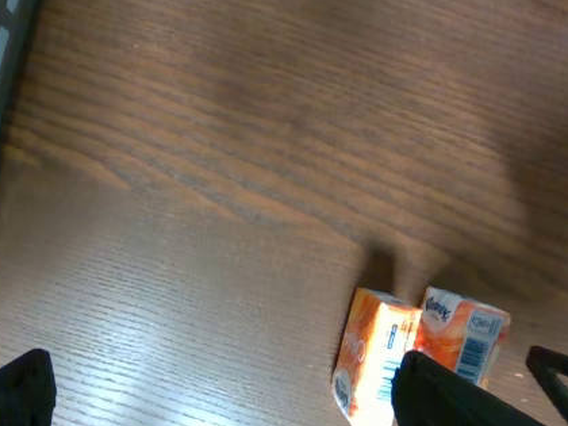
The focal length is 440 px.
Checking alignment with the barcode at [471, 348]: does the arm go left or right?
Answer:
right
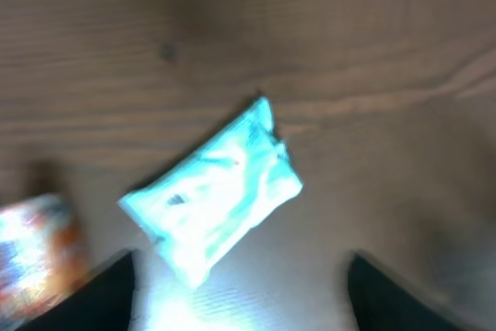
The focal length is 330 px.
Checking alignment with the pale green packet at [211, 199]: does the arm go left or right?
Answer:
left
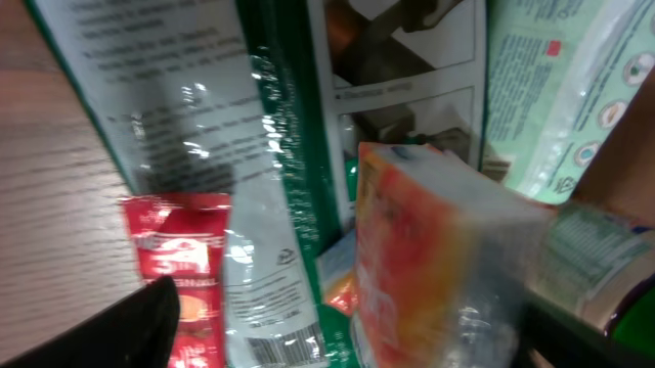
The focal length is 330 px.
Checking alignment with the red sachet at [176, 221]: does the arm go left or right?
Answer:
left
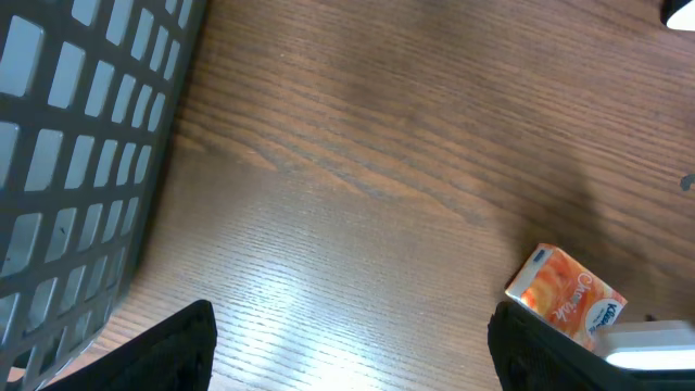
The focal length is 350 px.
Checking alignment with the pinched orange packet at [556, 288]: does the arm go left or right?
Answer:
right
